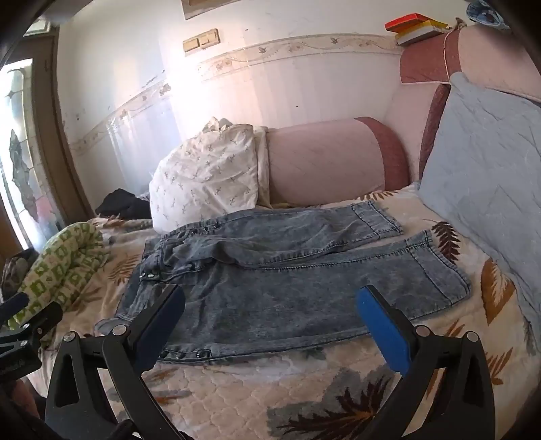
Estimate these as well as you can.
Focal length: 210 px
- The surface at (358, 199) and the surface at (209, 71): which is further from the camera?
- the surface at (209, 71)
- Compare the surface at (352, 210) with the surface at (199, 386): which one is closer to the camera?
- the surface at (199, 386)
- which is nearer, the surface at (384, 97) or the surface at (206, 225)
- the surface at (206, 225)
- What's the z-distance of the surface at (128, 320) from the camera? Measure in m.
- 0.272 m
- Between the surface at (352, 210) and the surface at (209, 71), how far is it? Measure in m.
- 0.782 m
